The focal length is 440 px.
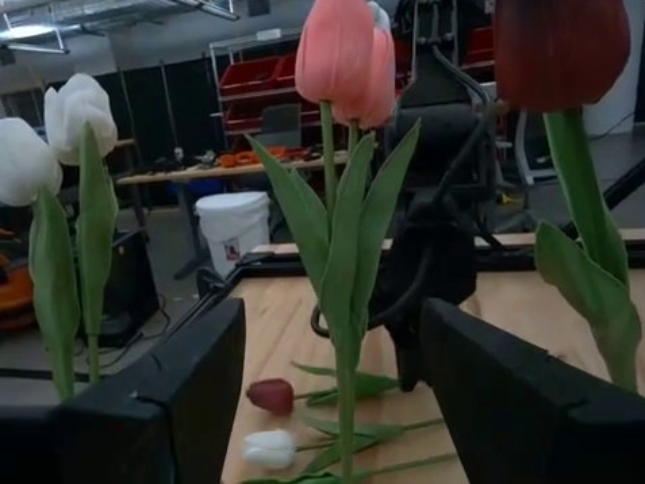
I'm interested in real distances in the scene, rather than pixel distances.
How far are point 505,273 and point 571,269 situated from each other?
0.61m

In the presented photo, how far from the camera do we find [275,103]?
3.80 metres

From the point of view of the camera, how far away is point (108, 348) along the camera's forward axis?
7.493 ft

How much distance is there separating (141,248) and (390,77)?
2.56m

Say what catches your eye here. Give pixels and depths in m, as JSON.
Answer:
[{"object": "maroon tulip", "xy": [561, 47], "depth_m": 0.110}]

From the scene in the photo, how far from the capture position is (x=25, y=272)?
2430 millimetres

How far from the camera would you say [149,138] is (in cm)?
416.9

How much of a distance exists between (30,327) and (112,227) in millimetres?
2914

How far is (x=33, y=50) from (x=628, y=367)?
606.4cm

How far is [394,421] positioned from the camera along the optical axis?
41.6 centimetres

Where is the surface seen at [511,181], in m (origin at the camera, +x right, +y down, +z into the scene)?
(1.255, -0.400, 2.974)

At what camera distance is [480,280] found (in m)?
0.68

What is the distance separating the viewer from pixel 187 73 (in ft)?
13.76

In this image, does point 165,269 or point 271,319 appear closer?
point 271,319

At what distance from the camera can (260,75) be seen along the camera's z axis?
12.605 ft

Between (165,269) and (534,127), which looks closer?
(534,127)

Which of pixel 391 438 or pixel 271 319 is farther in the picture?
pixel 271 319

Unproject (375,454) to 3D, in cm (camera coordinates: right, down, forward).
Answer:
(4.5, 18.5, 37.9)
